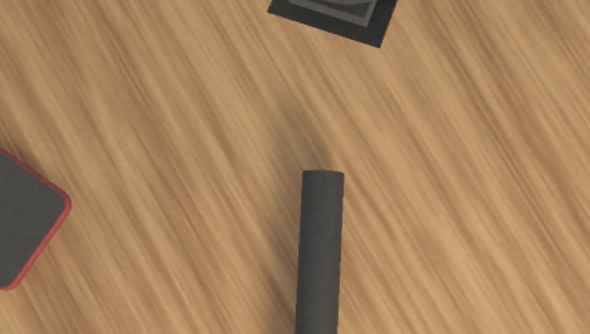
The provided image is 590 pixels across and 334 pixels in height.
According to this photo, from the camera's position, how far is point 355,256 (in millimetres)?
630

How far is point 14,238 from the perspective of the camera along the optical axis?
0.642 metres

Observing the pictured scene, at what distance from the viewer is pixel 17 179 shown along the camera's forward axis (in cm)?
64.7

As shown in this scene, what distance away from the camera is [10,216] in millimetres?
644

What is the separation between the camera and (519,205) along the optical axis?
2.048 feet

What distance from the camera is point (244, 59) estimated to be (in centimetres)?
65.2
